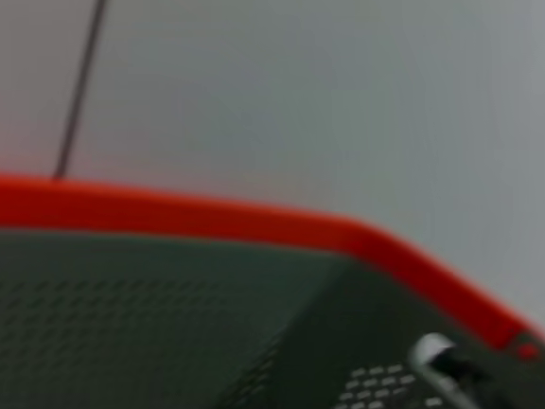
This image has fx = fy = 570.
In this image, is the point at (x=127, y=227) over 130 millimetres away from the camera? yes
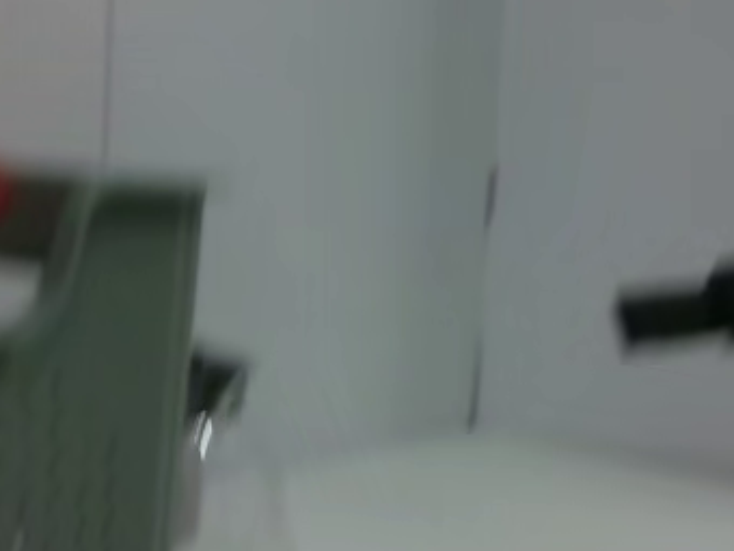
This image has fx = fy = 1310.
In this image, is the point at (x=583, y=534) over 400 millimetres away from the camera? yes
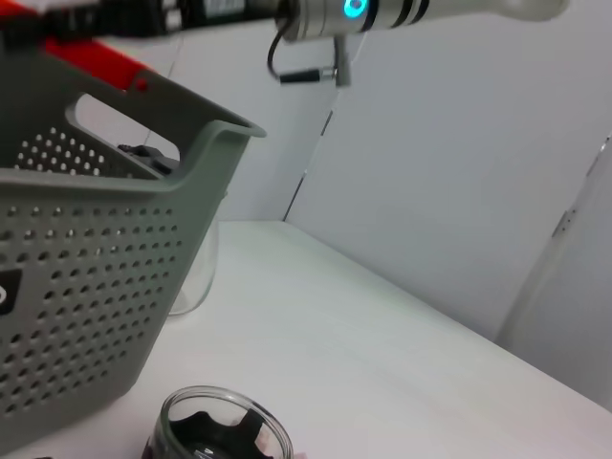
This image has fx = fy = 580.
In this image, is the point at (x=444, y=266) over 500 millimetres away from the camera? yes
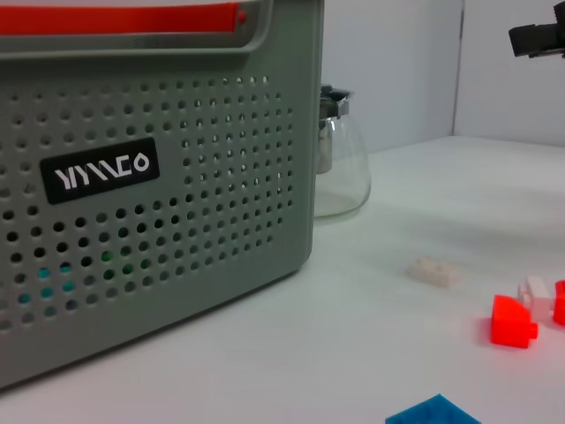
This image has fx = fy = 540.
In this image, is the point at (x=192, y=136) over 680 millimetres away from the camera? no
